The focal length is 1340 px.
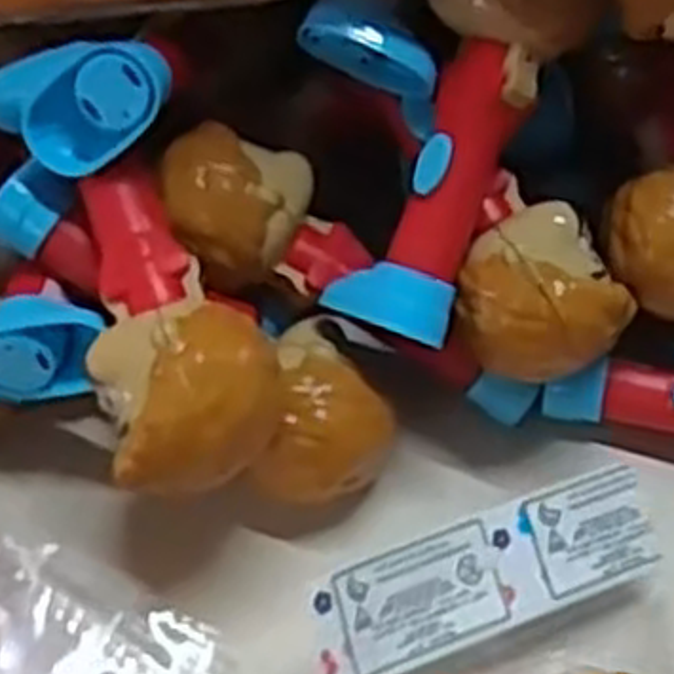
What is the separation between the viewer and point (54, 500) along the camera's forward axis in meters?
0.380

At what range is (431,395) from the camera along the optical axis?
1.270 ft

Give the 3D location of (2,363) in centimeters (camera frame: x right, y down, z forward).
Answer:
(-8.5, 0.6, 35.3)

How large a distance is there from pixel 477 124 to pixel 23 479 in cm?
15.9

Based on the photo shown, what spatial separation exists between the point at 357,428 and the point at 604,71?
12.7 centimetres

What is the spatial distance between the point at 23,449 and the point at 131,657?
2.86 inches

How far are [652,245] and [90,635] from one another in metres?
0.176

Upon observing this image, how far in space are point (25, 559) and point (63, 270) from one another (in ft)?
0.250

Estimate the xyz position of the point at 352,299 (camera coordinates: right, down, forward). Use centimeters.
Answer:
(0.4, -1.0, 35.7)

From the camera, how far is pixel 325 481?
1.173ft

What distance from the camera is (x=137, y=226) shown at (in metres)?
0.344

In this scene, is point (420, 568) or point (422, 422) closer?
point (420, 568)

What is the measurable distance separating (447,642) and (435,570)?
1.7 cm

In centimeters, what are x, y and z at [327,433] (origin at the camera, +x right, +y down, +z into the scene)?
(-0.2, 2.5, 35.5)

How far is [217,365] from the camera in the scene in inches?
12.56

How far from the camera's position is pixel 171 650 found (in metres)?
0.350

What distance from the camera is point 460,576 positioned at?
33.2 centimetres

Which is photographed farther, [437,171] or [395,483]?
[395,483]

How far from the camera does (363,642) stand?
0.318 meters

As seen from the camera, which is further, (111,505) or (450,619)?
(111,505)

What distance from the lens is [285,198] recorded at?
365mm
